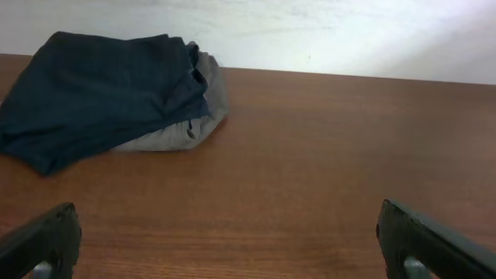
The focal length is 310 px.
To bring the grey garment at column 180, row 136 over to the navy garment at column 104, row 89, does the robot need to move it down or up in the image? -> Up
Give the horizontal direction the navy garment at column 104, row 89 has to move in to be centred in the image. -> Right
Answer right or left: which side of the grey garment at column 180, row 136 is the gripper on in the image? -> Right
